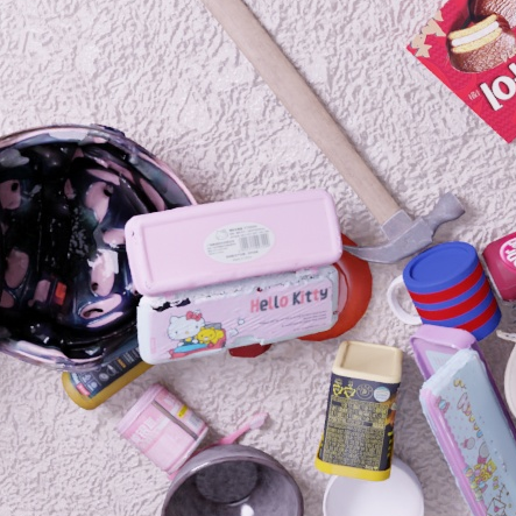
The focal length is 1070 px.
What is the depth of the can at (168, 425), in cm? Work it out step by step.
Opposite edges: (135, 402), (193, 454)
Physical span ≈ 8.0 cm
Span in pixels = √((193 - 135)² + (454 - 402)²) = 78 px
Depth = focal length · physical span / span in pixels = 1070 · 8.0 / 78 = 109.7 cm
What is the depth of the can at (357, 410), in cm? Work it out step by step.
Opposite edges: (372, 343), (350, 478)
Physical span ≈ 13.4 cm
Span in pixels = √((372 - 350)² + (478 - 343)²) = 137 px
Depth = focal length · physical span / span in pixels = 1070 · 13.4 / 137 = 104.7 cm
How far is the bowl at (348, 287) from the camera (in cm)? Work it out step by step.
Opposite edges: (348, 235), (303, 340)
Physical span ≈ 11.4 cm
Span in pixels = √((348 - 303)² + (340 - 235)²) = 114 px
Depth = focal length · physical span / span in pixels = 1070 · 11.4 / 114 = 107.0 cm
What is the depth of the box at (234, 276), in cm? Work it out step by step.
Opposite edges: (132, 284), (343, 253)
Physical span ≈ 19.8 cm
Span in pixels = √((343 - 132)² + (284 - 253)²) = 213 px
Depth = focal length · physical span / span in pixels = 1070 · 19.8 / 213 = 99.5 cm
